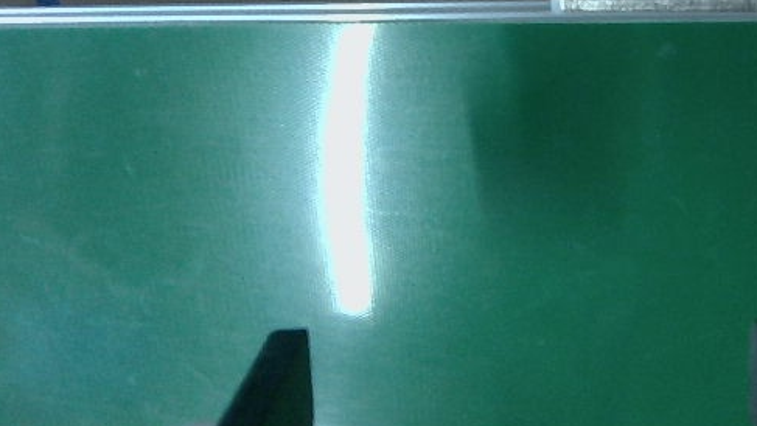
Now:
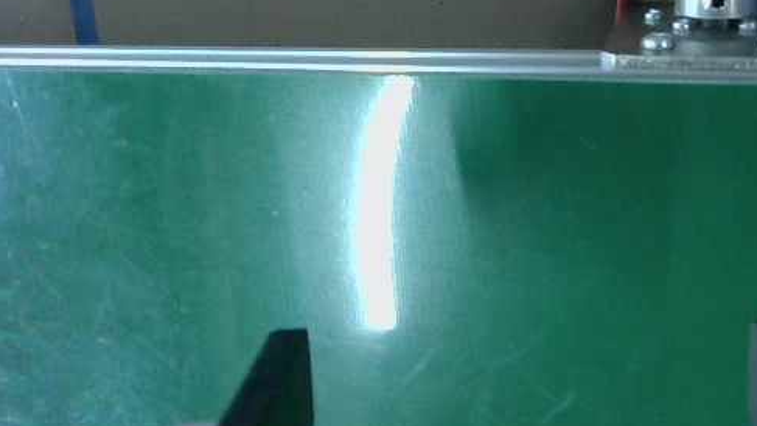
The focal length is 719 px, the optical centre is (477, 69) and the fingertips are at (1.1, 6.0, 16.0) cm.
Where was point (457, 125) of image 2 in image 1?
[418, 74]
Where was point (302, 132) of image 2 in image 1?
[268, 90]
